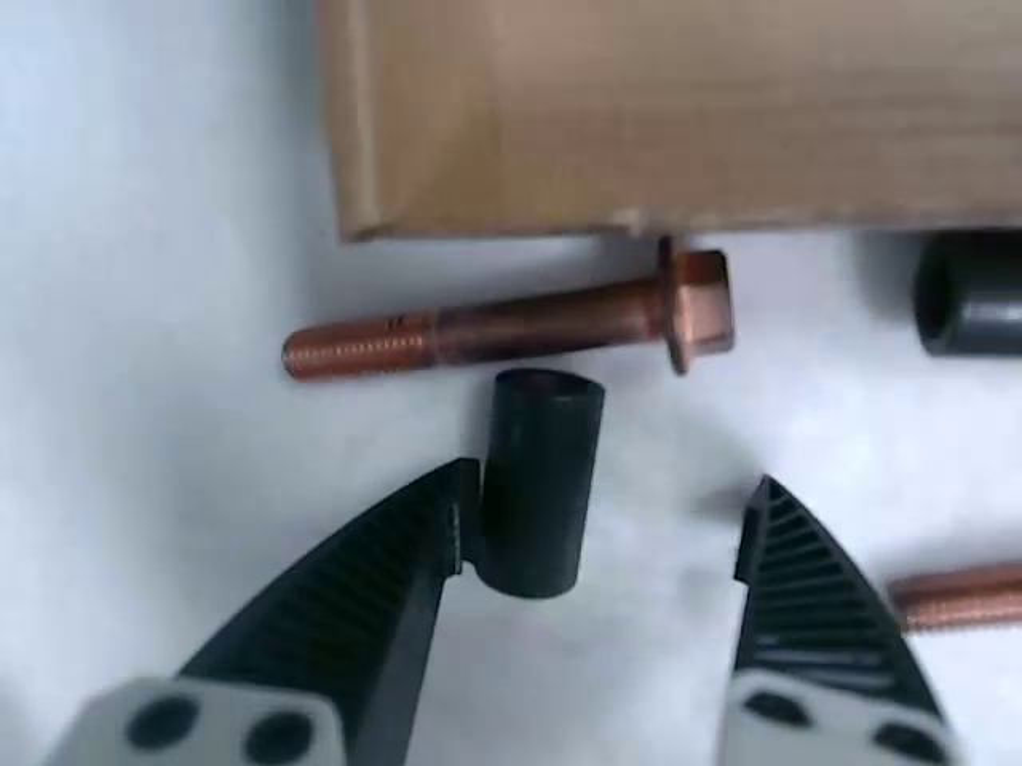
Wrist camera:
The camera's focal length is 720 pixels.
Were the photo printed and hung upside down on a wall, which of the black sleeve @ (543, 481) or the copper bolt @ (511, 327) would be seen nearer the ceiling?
the black sleeve
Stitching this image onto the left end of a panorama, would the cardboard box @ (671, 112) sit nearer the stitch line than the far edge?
yes
